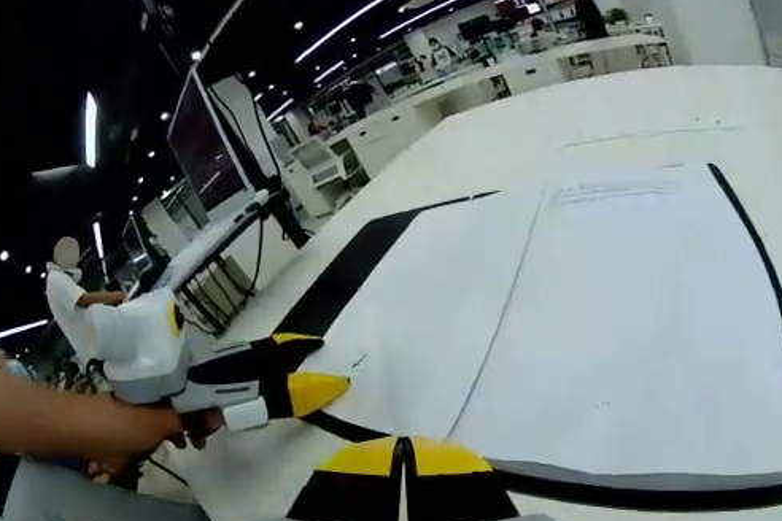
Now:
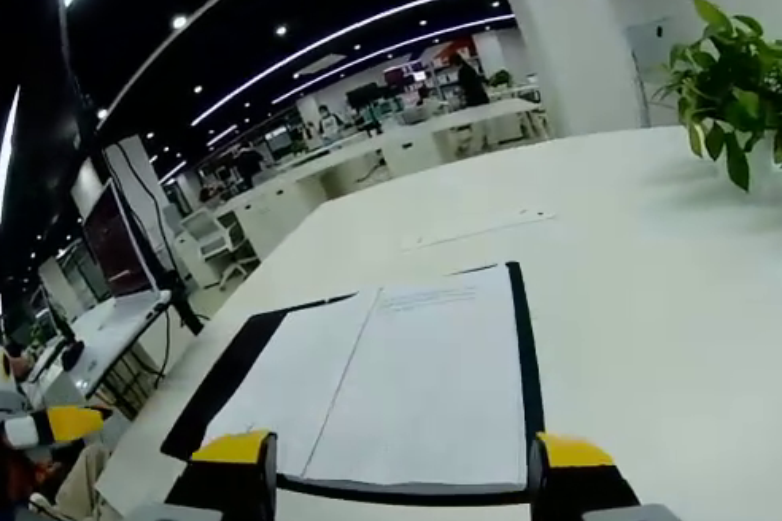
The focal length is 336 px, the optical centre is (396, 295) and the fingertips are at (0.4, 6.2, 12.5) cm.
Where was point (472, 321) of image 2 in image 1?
[684, 220]
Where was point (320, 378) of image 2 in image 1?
[478, 285]
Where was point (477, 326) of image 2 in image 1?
[698, 228]
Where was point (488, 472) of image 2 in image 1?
[762, 459]
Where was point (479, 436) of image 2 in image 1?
[745, 391]
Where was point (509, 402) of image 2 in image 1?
[771, 346]
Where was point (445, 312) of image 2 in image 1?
[648, 206]
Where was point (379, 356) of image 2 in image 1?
[565, 256]
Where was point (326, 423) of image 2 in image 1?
[491, 350]
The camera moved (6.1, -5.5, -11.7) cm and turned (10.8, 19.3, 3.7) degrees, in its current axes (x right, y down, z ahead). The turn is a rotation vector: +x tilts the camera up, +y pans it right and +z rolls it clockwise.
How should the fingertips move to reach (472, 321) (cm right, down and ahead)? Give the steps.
Same point in image 1: (684, 220)
Lens distortion: too large to triangulate
Estimated depth ≈ 35.6 cm
Right of the camera ≈ 8.3 cm
Down from the camera ≈ 2.8 cm
From the fingertips = (right, down, depth) - fingertips = (8.3, 2.8, 35.6) - (0.4, 6.2, 12.5) = (7.9, -3.4, 23.1) cm
Is that point where the fingertips would close? no
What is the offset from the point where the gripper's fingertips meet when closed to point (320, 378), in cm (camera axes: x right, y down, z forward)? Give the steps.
Same point in image 1: (478, 285)
Lens distortion: too large to triangulate
Estimated depth ≈ 37.2 cm
Right of the camera ≈ -8.7 cm
Down from the camera ≈ 9.6 cm
From the fingertips = (right, down, depth) - fingertips = (-8.7, 9.6, 37.2) - (0.4, 6.2, 12.5) = (-9.1, 3.4, 24.7) cm
Is that point where the fingertips would close? no
